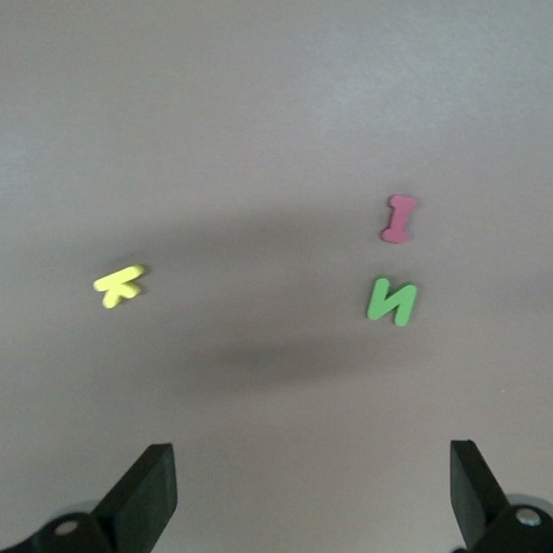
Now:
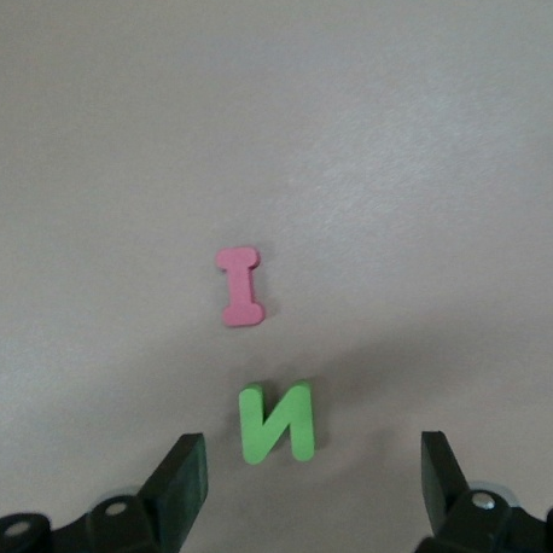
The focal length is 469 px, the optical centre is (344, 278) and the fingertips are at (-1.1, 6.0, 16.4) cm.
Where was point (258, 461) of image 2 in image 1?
[375, 319]
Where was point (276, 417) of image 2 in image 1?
[393, 298]
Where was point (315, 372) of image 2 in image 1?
[421, 281]
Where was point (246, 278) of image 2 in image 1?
[404, 215]
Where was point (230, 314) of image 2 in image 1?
[386, 233]
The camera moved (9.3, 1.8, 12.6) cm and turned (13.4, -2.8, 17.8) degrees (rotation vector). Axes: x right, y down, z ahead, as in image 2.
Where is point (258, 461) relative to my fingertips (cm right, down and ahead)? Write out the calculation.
Match in image 1: (375, 319)
Lens distortion: small
Without the rotation = (375, 319) rotated by (-13.4, 2.8, -17.8) degrees = (429, 417)
Parallax in x = 429 - 258 = 171 px
Pixels from centre = 429 - 344 = 85 px
Depth = (focal length · move right - pixels from centre · move ahead) / parallax = (469 · 9.3 - 85 · 12.6) / 171 = (4361.7 - 1071) / 171 = 3290.7 / 171 = 19.2 cm
Right of the camera = (x - centre x) · depth / focal length = (258 - 344) · 19.2 / 469 = -3.5 cm
Down from the camera = (y - centre y) · depth / focal length = (461 - 278) · 19.2 / 469 = 7.5 cm
Offset = (right, down, depth) - fingertips = (-3.5, 7.5, 19.2) - (-1.1, 6.0, 16.4) = (-2.4, 1.5, 2.8) cm
Would the fingertips close on that exact spot? no
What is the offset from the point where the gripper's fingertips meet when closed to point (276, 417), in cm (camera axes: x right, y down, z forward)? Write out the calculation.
Match in image 1: (393, 298)
Lens distortion: small
Without the rotation = (393, 298) rotated by (-13.4, 2.8, -17.8) degrees = (439, 389)
Parallax in x = 439 - 276 = 163 px
Pixels from centre = 439 - 344 = 95 px
Depth = (focal length · move right - pixels from centre · move ahead) / parallax = (469 · 9.3 - 95 · 12.6) / 163 = (4361.7 - 1197) / 163 = 3164.7 / 163 = 19.4 cm
Right of the camera = (x - centre x) · depth / focal length = (276 - 344) · 19.4 / 469 = -2.8 cm
Down from the camera = (y - centre y) · depth / focal length = (417 - 278) · 19.4 / 469 = 5.7 cm
Offset = (right, down, depth) - fingertips = (-2.8, 5.7, 19.4) - (-1.1, 6.0, 16.4) = (-1.7, -0.3, 3.0) cm
Would the fingertips close on that exact spot? no
